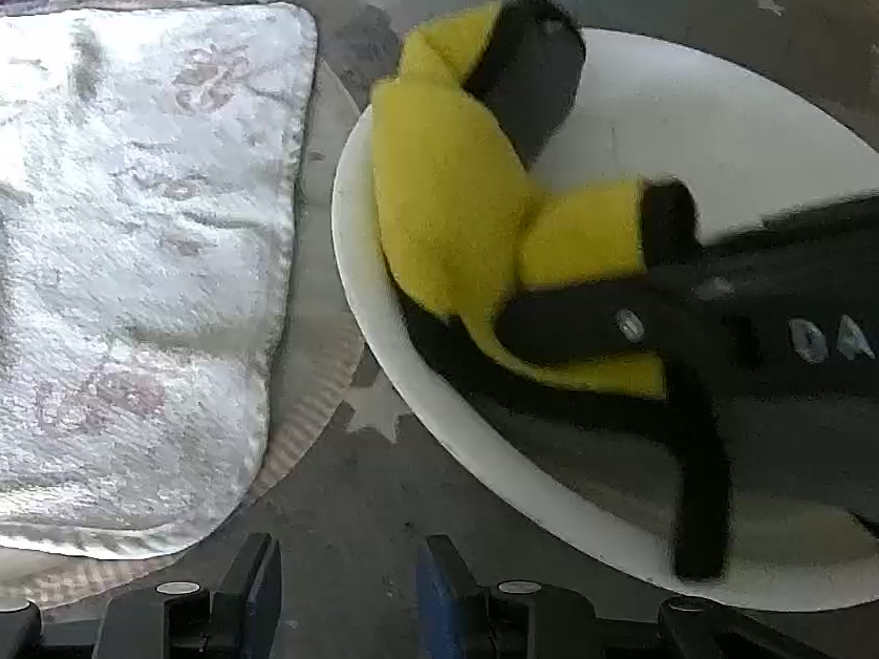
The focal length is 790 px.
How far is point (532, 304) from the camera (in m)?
0.170
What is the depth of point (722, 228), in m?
0.271
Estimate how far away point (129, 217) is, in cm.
26.4
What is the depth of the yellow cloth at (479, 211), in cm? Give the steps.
Real size ~ 6.1 cm
Opposite edges: (379, 222), (641, 194)
Size in the image = sqrt((641 - 379)**2 + (222 - 194)**2) = 263 px
Depth = focal length * real size / size in the image = 790 * 6.1 / 263 = 18.3 cm
